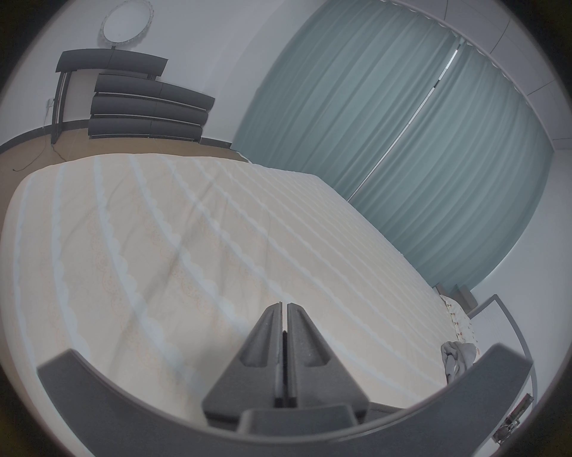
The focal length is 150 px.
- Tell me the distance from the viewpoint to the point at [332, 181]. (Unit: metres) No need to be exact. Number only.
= 1.37
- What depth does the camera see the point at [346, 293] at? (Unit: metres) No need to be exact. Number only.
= 0.29
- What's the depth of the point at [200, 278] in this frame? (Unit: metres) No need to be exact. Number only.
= 0.17
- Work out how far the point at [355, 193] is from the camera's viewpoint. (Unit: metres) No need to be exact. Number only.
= 1.31
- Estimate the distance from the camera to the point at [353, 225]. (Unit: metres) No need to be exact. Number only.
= 0.70
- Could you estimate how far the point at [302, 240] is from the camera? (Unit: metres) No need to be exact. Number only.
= 0.35
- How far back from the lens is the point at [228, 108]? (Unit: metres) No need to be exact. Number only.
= 1.44
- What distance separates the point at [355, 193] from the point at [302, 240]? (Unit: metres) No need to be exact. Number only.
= 1.18
